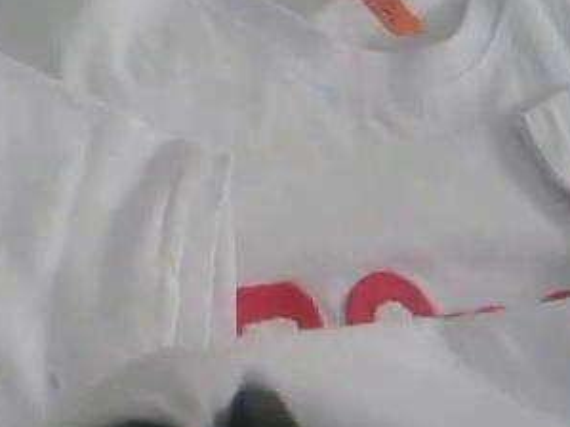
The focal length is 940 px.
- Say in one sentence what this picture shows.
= It shows a close-up of a partly folded white T-shirt with a red print.
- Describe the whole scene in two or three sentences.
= White T-shirt fabric fills nearly the whole view, with a sleeve on the left and a round neckline at the top. Red printed shapes are partly covered by a layer of white cloth, and a small orange item shows inside the neckline. Dark, blurry shapes appear at the bottom edge.
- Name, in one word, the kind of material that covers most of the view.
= Fabric
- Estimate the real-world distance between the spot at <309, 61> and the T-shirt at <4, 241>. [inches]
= 5.6
